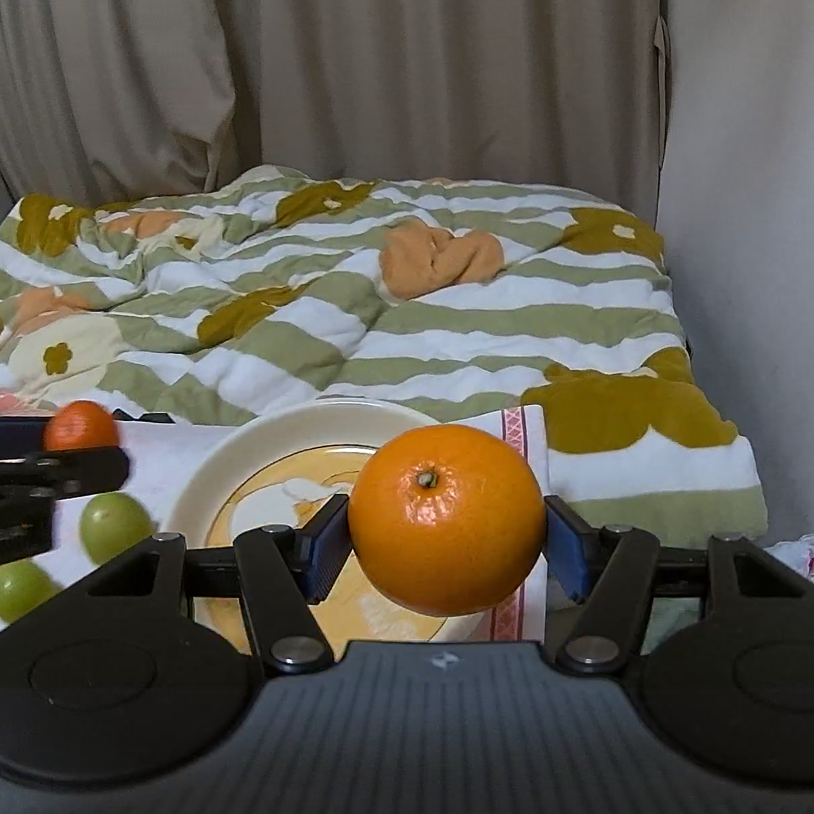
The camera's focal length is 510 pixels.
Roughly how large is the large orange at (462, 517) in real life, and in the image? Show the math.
Actual size ~ 4.9 cm
Edges: (350, 535), (543, 505)
Size in pixels = sqrt((543 - 350)**2 + (535 - 505)**2) = 195 px
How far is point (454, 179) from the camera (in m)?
1.304
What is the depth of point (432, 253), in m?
0.845
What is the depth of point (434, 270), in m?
0.831
